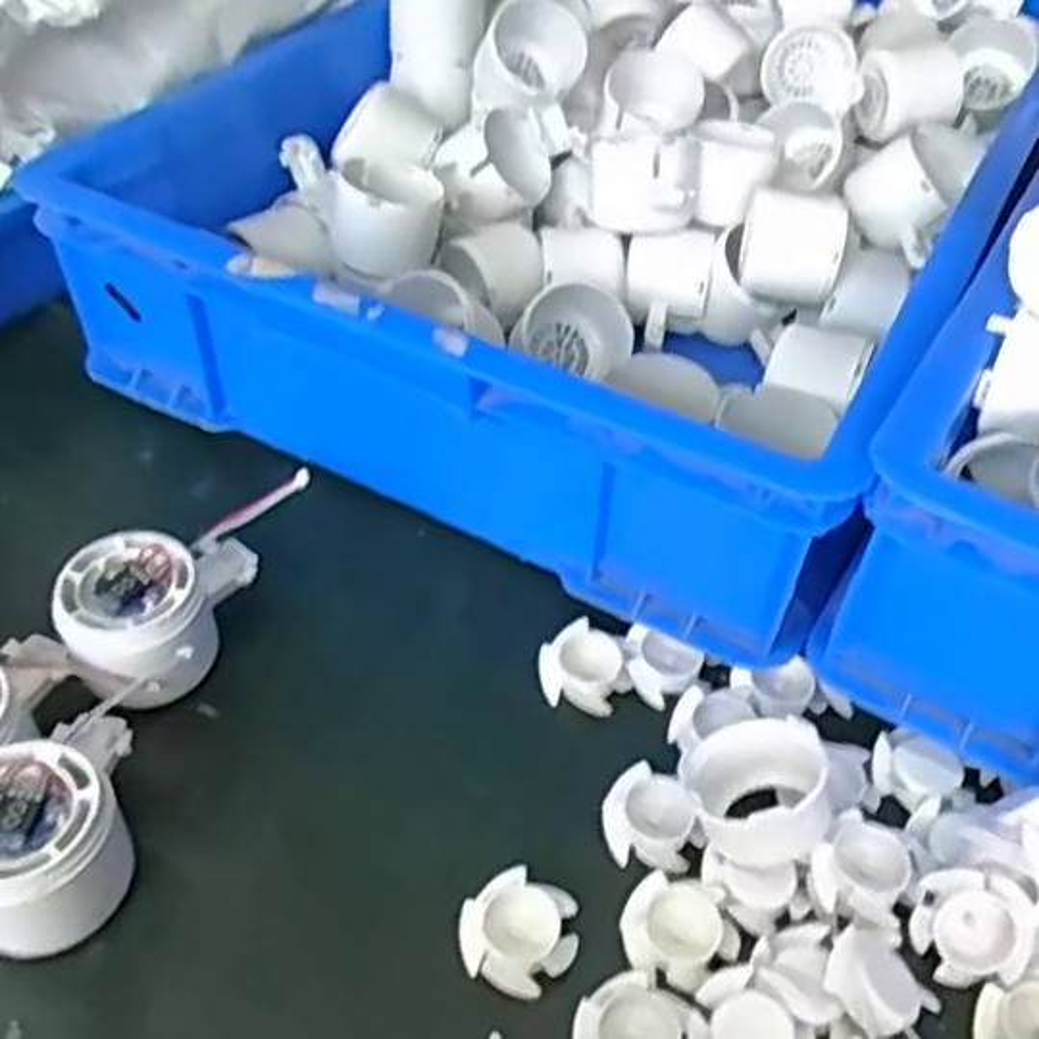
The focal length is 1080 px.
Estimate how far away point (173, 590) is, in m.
0.429
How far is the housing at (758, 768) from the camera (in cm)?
41.2
